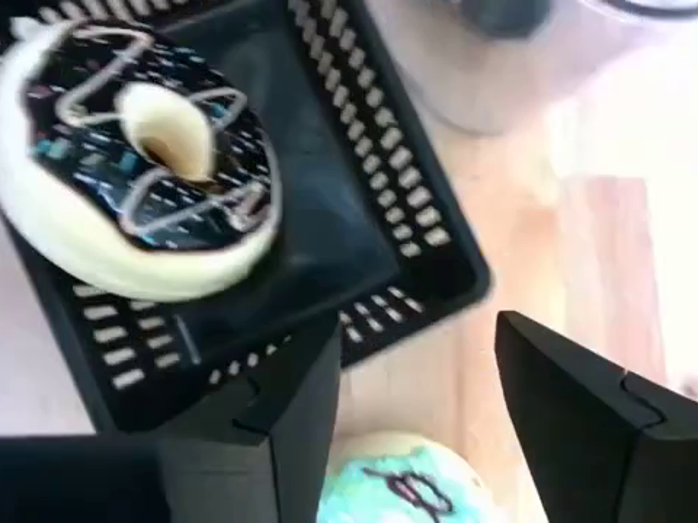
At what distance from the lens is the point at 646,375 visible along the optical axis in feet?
0.634

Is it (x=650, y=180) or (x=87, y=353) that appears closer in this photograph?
(x=87, y=353)

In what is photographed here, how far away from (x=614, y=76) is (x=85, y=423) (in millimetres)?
260

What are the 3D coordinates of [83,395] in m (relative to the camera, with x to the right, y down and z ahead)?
(-0.072, 0.036, 0.133)

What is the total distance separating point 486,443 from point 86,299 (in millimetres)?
153

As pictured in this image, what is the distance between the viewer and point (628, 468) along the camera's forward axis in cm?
5.7

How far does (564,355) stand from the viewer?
0.078m

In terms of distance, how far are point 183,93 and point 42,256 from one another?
0.198 ft

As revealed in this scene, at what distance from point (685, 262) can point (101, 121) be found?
0.228 metres

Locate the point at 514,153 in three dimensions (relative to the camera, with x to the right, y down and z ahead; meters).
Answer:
(0.071, -0.047, 0.197)

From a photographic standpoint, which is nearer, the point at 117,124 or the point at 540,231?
the point at 117,124

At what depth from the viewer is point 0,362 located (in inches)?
7.16

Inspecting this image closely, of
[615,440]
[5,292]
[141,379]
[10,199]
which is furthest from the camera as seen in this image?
[5,292]

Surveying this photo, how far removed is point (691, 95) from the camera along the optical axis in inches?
7.97

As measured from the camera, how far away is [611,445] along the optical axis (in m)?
0.060

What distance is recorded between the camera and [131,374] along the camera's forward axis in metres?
0.144

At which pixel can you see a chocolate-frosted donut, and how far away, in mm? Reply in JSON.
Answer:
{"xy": [140, 160], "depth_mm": 130}

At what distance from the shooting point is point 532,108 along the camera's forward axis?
199 millimetres
